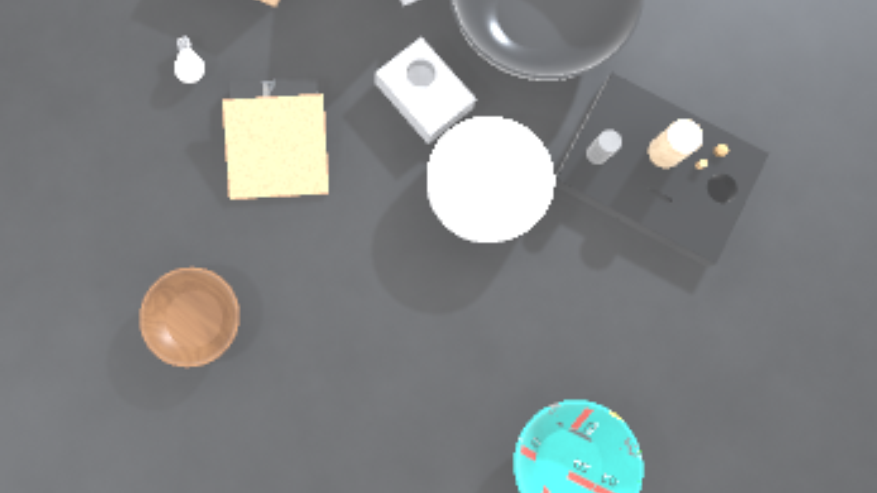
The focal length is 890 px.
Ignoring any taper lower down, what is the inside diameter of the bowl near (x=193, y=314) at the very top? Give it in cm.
about 7.7 cm
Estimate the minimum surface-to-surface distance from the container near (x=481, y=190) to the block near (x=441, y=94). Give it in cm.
about 1.0 cm
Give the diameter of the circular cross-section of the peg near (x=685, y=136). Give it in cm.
about 2.8 cm
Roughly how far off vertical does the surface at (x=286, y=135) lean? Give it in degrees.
about 73°
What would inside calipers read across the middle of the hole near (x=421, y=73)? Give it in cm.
about 2.6 cm
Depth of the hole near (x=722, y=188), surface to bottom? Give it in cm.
about 1.7 cm
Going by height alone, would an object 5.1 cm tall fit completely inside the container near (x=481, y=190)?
nope
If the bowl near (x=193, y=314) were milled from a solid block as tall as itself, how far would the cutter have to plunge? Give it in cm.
about 2.1 cm
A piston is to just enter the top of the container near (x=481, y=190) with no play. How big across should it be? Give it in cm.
about 10.1 cm
